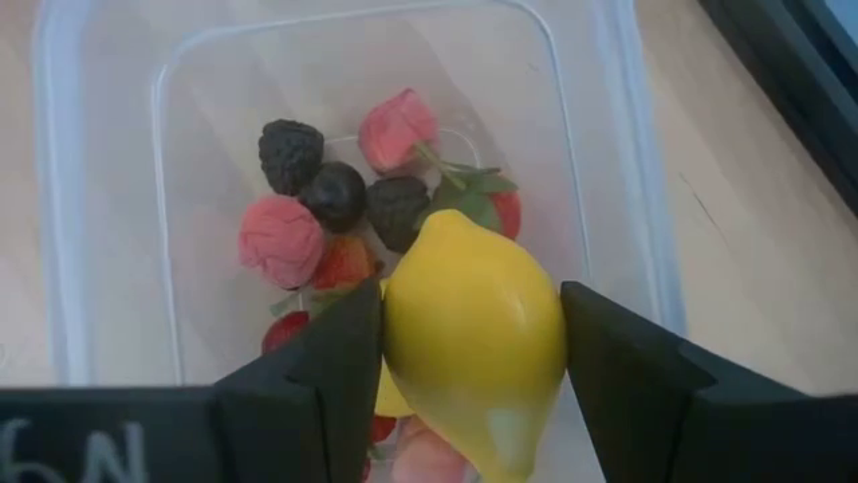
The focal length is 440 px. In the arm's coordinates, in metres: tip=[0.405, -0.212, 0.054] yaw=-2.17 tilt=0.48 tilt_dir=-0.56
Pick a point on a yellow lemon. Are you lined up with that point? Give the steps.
Yellow lemon: at (472, 334)
Going straight down, the gripper lands at: (470, 314)
Offset right in the image: about -0.001 m
Offset up in the image: about -0.003 m
Image right, in the arm's axes = (cos(yaw), sin(yaw)) = (cos(-2.17), sin(-2.17)) = (-0.564, -0.826)
Image up, in the arm's axes = (-sin(yaw), cos(yaw)) = (0.826, -0.564)
Move = offset right * image right + offset up * image up = -0.001 * (-0.564, -0.826) + (-0.003) * (0.826, -0.564) = (-0.002, 0.003) m
Target = tip + move = (0.405, -0.212) + (-0.002, 0.003) = (0.403, -0.209) m
Length of the move = sqrt((-0.002)^2 + 0.003^2) = 0.004 m
Lined up (within 0.02 m)? 0.004 < 0.02, so yes
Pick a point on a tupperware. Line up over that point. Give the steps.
Tupperware: at (94, 242)
Going straight down, the gripper lands at: (470, 314)
Offset right in the image: about -0.142 m
Offset up in the image: about 0.024 m
Image right, in the arm's axes = (cos(yaw), sin(yaw)) = (cos(-2.17), sin(-2.17)) = (-0.564, -0.826)
Image up, in the arm's axes = (-sin(yaw), cos(yaw)) = (0.826, -0.564)
Move = offset right * image right + offset up * image up = -0.142 * (-0.564, -0.826) + 0.024 * (0.826, -0.564) = (0.100, 0.104) m
Target = tip + move = (0.405, -0.212) + (0.100, 0.104) = (0.505, -0.108) m
Length of the move = sqrt(0.100^2 + 0.104^2) = 0.144 m
Already lined up (within 0.02 m)? 0.144 >= 0.02, so no
